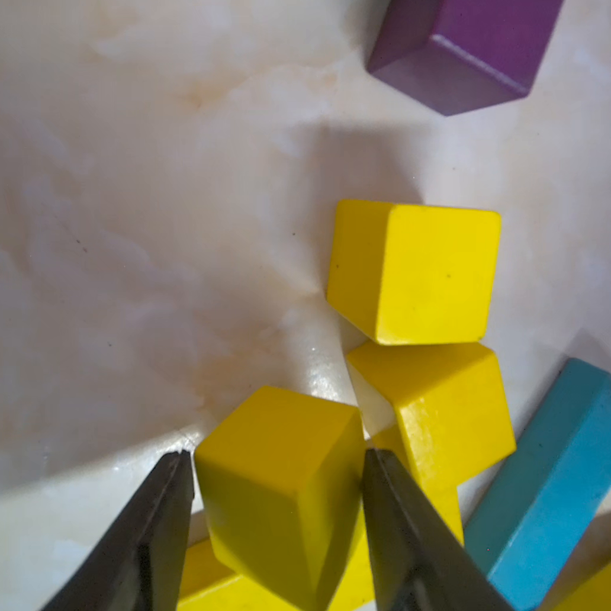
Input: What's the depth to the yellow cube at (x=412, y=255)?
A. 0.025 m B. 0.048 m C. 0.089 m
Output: C
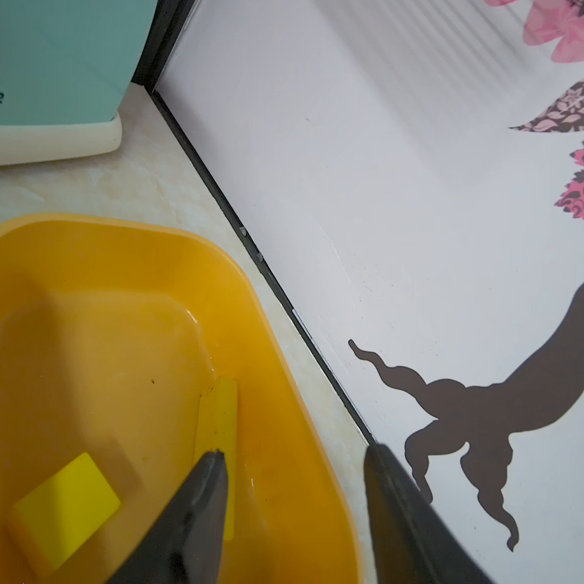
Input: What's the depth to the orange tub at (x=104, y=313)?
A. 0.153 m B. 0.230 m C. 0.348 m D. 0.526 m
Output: B
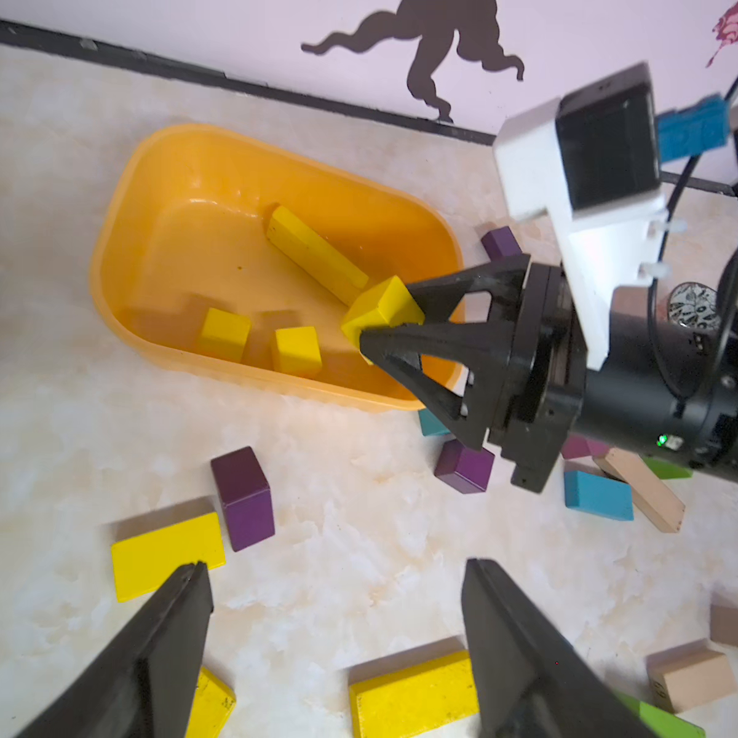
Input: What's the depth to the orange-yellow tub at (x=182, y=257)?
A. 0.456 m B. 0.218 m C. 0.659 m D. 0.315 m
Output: D
